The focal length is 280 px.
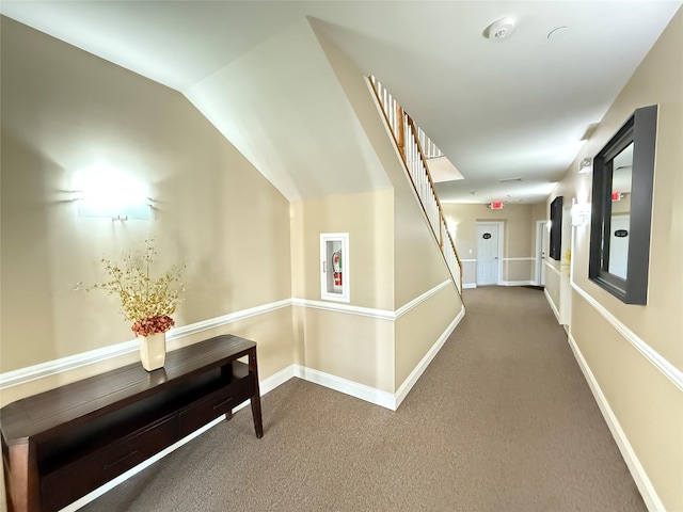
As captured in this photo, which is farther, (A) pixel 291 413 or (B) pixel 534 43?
(A) pixel 291 413

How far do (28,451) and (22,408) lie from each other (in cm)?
34

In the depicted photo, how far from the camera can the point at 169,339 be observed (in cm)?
207

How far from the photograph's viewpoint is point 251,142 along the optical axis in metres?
2.39

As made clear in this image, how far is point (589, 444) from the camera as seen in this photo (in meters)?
2.08

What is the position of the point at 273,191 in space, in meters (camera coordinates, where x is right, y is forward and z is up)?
(-0.69, 2.87, 0.66)

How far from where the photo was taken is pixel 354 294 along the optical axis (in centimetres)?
273

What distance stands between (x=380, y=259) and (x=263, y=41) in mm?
1770

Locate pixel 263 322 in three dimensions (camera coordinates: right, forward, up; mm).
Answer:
(-786, 2811, -668)

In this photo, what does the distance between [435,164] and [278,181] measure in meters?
3.53

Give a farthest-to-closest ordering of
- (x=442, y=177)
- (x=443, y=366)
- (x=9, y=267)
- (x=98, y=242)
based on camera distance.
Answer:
(x=442, y=177)
(x=443, y=366)
(x=98, y=242)
(x=9, y=267)

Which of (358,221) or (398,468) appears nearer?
(398,468)

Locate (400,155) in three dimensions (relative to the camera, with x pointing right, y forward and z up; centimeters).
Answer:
(55, 262, 94)

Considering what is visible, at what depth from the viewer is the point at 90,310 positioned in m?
1.71

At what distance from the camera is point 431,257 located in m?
3.68

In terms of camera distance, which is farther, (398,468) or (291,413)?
(291,413)

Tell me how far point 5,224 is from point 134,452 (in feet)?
4.49

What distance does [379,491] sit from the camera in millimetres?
1735

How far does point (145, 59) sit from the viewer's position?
1.73 m

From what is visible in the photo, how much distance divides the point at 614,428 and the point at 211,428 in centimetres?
317

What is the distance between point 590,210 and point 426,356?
2.33 m

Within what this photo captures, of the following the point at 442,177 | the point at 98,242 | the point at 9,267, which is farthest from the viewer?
the point at 442,177

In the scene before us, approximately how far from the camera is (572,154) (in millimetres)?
3678
